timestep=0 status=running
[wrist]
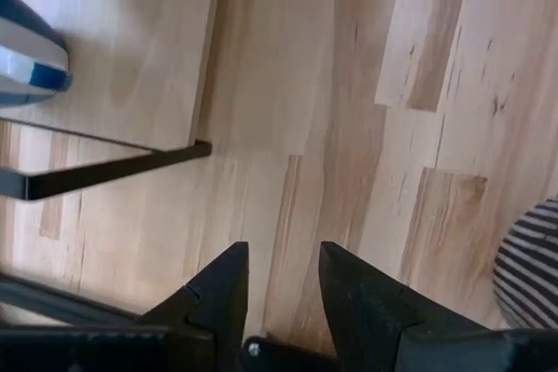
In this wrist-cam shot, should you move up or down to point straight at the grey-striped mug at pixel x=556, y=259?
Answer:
down
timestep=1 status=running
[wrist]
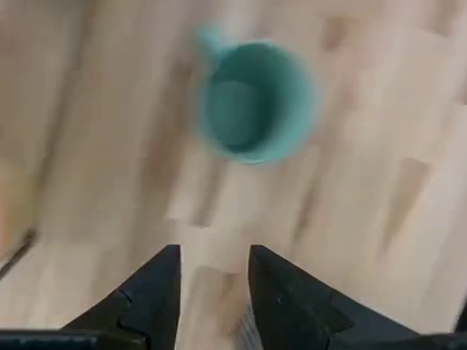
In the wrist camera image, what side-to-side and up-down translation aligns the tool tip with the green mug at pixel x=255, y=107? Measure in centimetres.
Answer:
right: 5.6 centimetres; up: 2.2 centimetres
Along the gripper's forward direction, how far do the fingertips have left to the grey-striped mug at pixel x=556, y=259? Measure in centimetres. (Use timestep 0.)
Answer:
about 6.9 centimetres
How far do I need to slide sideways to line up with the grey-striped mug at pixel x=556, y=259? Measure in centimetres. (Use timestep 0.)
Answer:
right: 15.3 centimetres
